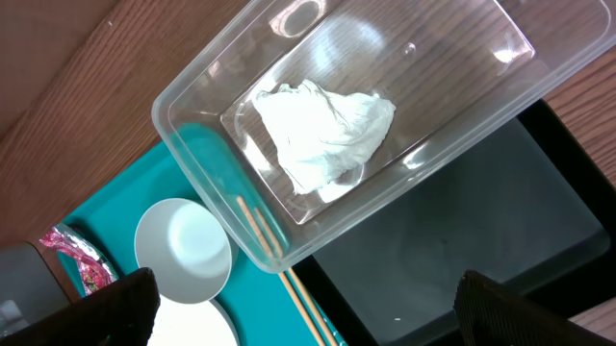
the crinkled red snack wrapper from gripper fingertips ... 43.3 cm
sideways move to the white tissue ... right by 2.1 cm
side offset from the gripper to the white bowl at (183, 244) ... left by 15.3 cm
remaining end effector advance to the white tissue ... 22.6 cm
camera depth of the white bowl at (183, 244) ... 38.7 cm
